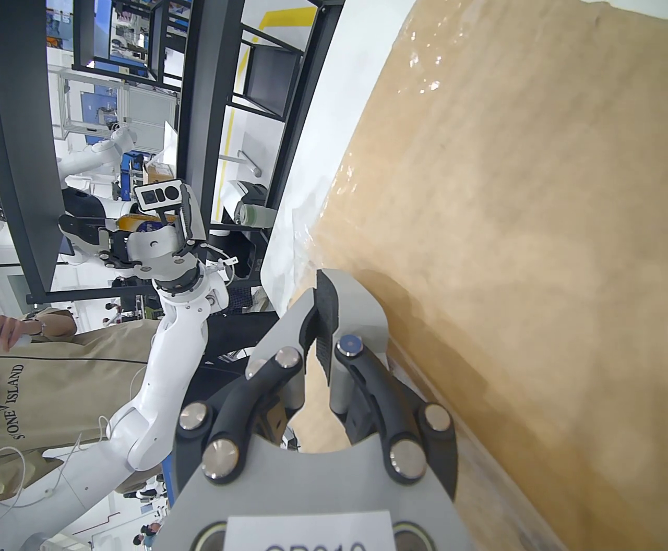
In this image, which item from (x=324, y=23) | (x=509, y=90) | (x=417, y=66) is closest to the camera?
(x=509, y=90)

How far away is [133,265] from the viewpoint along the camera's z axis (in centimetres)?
28.0

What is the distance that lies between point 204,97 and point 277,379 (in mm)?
640

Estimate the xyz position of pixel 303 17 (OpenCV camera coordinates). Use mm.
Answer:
(-112, -1436, 1296)

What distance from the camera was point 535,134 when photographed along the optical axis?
0.065m

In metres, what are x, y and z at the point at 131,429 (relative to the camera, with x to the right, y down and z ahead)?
(-0.337, 0.267, 0.433)

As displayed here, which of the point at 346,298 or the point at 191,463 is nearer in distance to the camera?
the point at 191,463

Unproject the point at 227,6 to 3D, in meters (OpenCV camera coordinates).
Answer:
(-0.161, -0.455, 0.385)

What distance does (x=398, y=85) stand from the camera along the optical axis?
99mm

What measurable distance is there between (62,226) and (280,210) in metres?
0.341

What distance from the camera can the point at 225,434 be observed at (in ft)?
0.204

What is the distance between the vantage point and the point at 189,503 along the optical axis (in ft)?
0.169

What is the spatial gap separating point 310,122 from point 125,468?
2.188 ft

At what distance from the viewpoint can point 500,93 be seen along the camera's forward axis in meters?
0.071

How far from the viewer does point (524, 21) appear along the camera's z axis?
0.206 feet

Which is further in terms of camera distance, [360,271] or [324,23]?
[324,23]

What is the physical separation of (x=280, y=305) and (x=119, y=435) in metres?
0.355

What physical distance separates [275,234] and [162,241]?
0.263m

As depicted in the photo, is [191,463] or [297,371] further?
[297,371]

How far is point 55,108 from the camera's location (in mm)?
2400

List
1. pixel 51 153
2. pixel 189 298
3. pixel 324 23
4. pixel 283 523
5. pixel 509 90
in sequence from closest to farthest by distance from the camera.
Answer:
1. pixel 283 523
2. pixel 509 90
3. pixel 189 298
4. pixel 51 153
5. pixel 324 23

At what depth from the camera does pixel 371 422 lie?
0.067 meters

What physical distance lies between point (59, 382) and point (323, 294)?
0.919 meters
